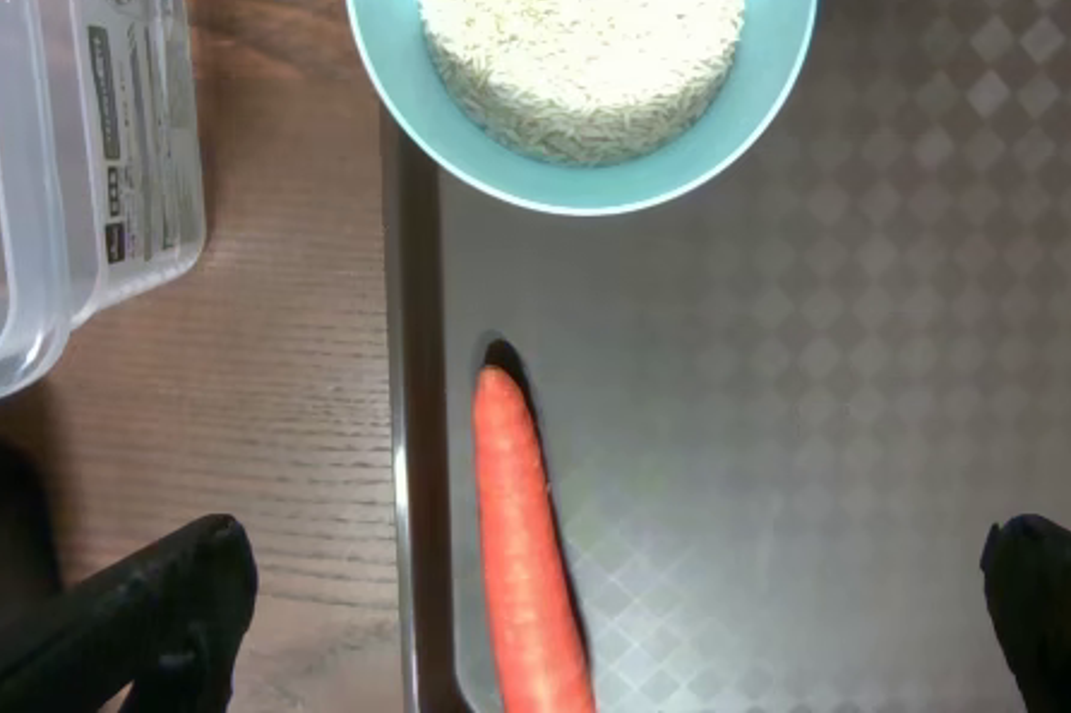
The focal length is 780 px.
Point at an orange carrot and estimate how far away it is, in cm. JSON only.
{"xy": [536, 642], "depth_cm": 25.0}
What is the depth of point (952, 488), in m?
0.279
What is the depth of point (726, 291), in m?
0.261
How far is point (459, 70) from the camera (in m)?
0.231
